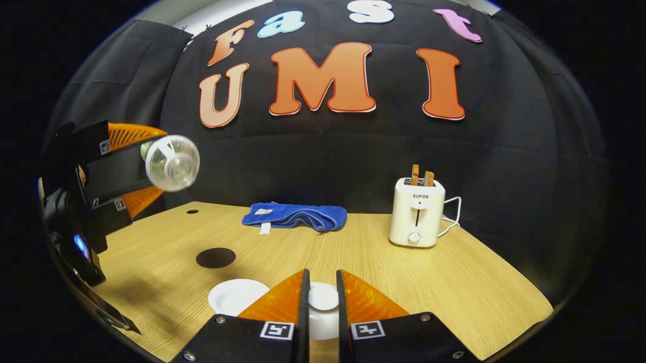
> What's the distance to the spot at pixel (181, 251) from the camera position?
About 0.337 metres from the camera.
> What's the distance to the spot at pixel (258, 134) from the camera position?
About 0.641 metres from the camera.
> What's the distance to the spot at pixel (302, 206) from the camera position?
About 0.636 metres from the camera.
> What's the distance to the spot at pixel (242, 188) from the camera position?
About 0.712 metres from the camera.
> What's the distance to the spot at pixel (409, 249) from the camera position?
About 0.373 metres from the camera.
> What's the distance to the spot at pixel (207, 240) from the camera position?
About 0.416 metres from the camera.
